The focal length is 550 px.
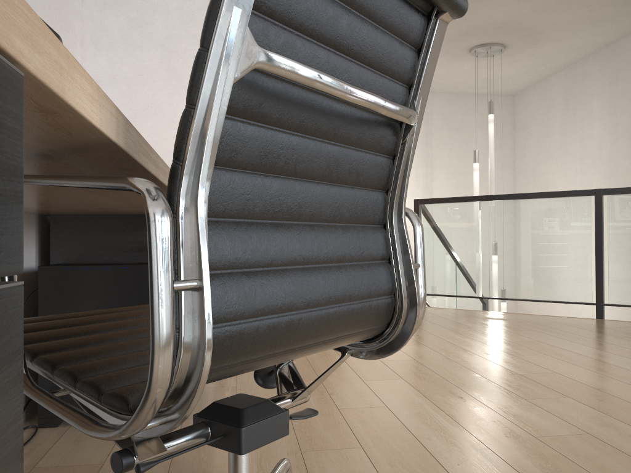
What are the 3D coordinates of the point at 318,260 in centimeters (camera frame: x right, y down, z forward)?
(0, 3, 77)

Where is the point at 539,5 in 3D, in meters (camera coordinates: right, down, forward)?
(2.00, -2.06, 4.87)

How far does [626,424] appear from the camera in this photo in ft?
5.84

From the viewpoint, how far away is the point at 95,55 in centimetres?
263

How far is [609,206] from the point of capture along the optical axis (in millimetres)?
4177

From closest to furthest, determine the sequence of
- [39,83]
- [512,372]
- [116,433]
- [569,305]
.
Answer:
[39,83], [116,433], [512,372], [569,305]

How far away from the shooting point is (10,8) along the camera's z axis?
31 cm

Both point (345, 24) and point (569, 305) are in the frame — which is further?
point (569, 305)

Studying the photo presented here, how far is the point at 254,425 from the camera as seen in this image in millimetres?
788

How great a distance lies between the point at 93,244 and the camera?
2.02 meters

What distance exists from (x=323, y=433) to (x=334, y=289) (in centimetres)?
107

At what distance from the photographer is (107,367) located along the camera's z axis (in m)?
0.68

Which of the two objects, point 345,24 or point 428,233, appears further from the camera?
point 428,233

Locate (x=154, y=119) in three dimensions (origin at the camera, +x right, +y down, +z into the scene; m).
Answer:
(-0.78, -0.57, 2.66)

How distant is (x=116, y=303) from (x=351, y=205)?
123 centimetres

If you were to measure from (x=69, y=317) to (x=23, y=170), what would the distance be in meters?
0.65

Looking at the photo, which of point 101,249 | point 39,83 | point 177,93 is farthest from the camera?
point 177,93

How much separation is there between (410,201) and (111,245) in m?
5.46

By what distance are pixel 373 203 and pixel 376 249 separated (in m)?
0.07

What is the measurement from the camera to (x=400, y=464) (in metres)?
1.47

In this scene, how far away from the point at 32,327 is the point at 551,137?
7132mm

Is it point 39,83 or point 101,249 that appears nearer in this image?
point 39,83

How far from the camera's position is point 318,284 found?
0.75 meters
